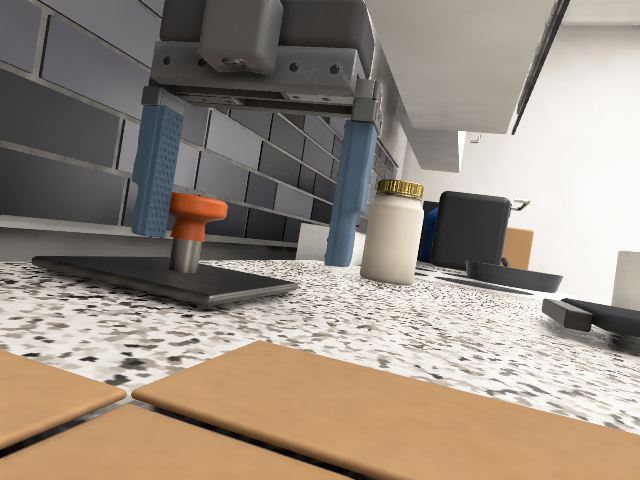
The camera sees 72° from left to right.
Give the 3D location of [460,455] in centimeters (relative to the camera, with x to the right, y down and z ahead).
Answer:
(2.7, 4.1, 8.4)

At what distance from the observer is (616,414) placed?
0.154 metres

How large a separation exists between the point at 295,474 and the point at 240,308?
16.9 cm

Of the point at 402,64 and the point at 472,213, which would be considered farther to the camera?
the point at 472,213

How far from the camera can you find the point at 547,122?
10.127ft

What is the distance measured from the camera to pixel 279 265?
22.19 inches

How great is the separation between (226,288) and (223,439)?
164 millimetres

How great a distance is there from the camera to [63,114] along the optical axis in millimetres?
531

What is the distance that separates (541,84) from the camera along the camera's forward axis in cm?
310.9

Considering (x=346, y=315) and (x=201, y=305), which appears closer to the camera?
(x=201, y=305)

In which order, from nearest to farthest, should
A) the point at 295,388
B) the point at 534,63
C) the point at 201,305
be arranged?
the point at 295,388, the point at 201,305, the point at 534,63

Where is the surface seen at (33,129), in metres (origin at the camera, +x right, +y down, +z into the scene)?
(-0.326, -0.126, 0.498)

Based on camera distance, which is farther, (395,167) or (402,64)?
(395,167)

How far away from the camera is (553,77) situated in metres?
3.087

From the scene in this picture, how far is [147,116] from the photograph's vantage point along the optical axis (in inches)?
9.77

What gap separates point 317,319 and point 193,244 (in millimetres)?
97

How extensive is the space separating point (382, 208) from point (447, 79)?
0.799 metres

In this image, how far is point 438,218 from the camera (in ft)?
5.576

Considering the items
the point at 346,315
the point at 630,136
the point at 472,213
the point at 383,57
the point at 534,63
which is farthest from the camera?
the point at 630,136

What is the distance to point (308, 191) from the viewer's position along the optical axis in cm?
135.9

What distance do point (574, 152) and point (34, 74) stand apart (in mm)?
3305

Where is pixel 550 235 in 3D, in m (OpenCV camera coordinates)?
(1.607, -0.031, 3.051)

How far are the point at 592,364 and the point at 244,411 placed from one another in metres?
0.223
